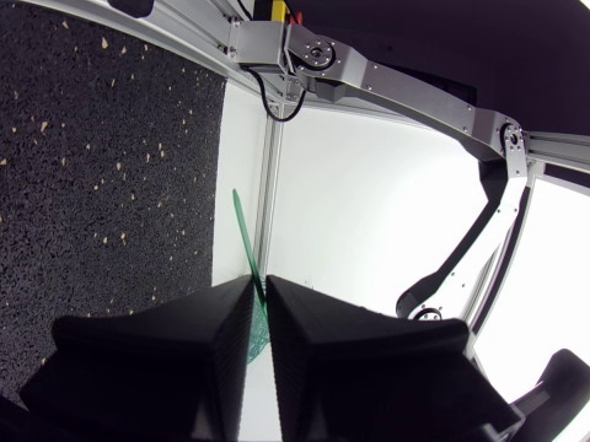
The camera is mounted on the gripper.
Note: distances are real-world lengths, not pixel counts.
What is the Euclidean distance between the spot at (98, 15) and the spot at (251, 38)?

20.6 centimeters

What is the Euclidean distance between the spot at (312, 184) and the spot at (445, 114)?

48.7 centimeters

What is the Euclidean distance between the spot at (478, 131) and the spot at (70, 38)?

41.9 centimeters

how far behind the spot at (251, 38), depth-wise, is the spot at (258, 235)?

51.3 centimeters

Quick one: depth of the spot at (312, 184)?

76.7 centimeters

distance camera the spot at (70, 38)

9.4 centimeters

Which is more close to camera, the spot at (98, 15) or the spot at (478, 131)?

the spot at (98, 15)

